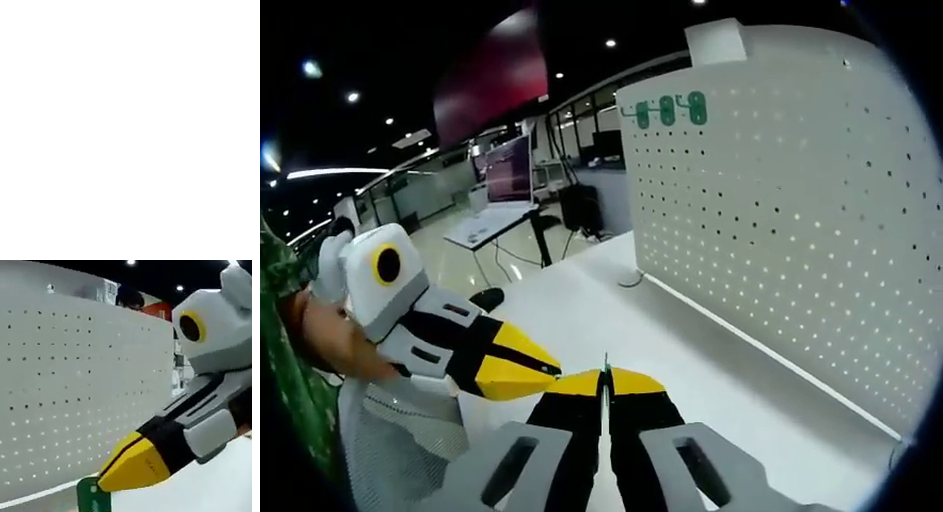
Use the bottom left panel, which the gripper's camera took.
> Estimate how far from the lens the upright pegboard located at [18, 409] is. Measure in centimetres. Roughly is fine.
Depth: 31 cm.
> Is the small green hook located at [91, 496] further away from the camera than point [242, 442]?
No
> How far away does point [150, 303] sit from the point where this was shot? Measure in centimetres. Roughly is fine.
That's 448 cm.
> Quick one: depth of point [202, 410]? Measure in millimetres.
I'd say 126 mm.
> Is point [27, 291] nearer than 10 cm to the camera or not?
No
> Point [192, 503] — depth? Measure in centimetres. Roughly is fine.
Its depth is about 34 cm.
